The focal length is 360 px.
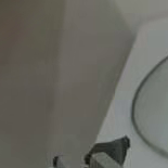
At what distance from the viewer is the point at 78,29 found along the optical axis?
0.767 meters

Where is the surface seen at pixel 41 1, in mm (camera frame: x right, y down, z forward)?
(-80, -166, 756)

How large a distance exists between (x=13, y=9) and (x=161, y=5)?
0.993 feet

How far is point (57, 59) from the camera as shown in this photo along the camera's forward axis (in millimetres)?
821

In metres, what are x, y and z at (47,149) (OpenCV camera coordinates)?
(-0.085, 0.163, 0.979)

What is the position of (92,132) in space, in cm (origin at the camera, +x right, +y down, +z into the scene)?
(2.5, 11.8, 90.8)

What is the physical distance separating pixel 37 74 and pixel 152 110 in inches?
18.59

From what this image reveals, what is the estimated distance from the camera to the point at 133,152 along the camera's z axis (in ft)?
1.232

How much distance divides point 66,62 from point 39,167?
1.124 ft

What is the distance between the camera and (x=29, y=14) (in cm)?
78.1

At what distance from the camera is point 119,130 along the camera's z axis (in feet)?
1.389

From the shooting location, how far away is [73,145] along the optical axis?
3.110 feet

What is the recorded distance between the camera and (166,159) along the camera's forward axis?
1.119ft

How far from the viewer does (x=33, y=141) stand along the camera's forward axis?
978 millimetres

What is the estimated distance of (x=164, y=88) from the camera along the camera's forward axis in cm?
45.3
